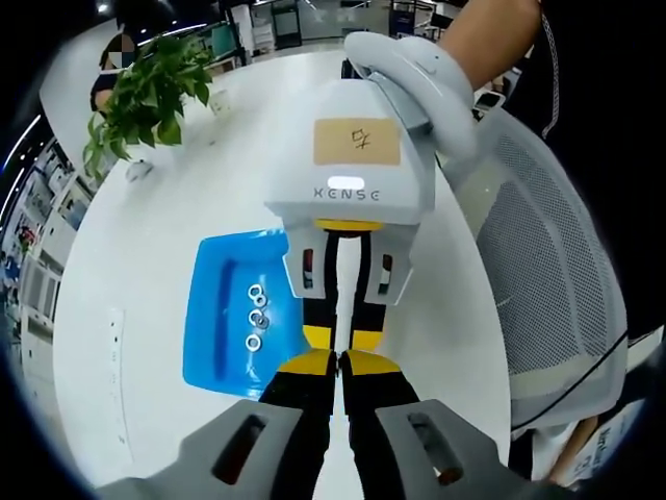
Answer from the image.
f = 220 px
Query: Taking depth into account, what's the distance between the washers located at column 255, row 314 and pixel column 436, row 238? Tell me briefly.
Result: Around 0.250 m.
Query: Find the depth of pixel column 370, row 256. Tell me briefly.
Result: Pixel column 370, row 256 sits about 0.136 m away.
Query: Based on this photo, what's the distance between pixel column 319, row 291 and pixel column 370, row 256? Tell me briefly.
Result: Roughly 0.040 m in a straight line.
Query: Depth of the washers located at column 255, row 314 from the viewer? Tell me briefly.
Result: The depth is 0.235 m.
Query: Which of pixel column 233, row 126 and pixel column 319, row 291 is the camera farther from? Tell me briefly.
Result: Pixel column 233, row 126 lies farther out.
